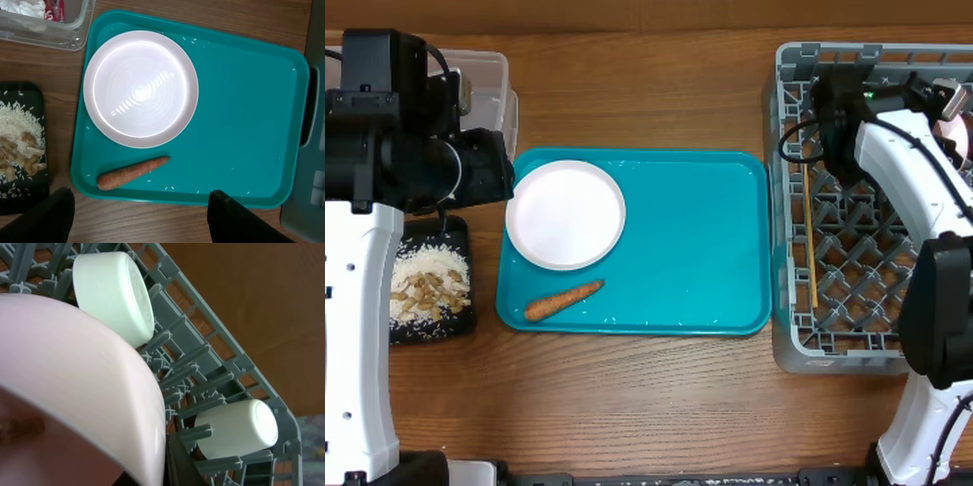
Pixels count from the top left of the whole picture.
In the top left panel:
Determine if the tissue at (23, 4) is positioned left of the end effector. yep
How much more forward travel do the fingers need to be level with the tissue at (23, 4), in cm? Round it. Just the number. 27
